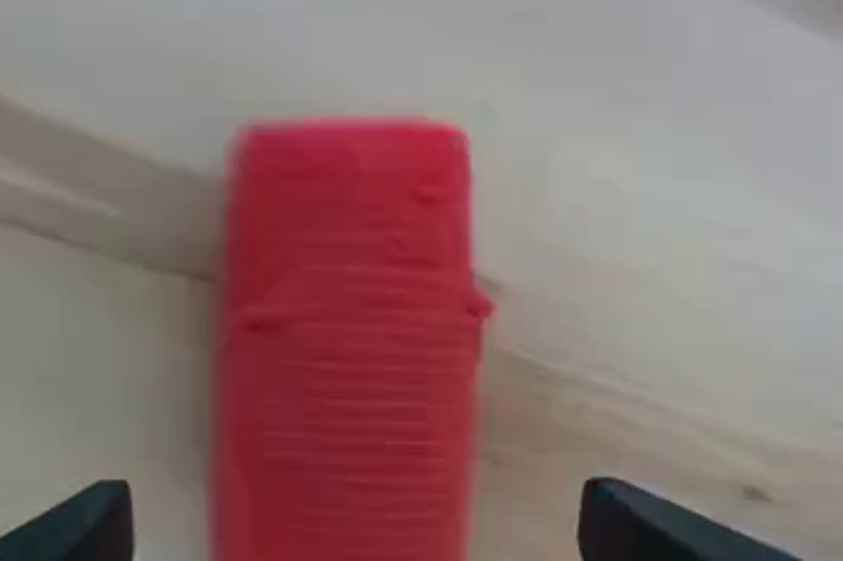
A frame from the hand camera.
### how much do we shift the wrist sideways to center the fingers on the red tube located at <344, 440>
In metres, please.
left: 0.004 m

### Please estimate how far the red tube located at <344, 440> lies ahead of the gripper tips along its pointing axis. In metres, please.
0.021 m

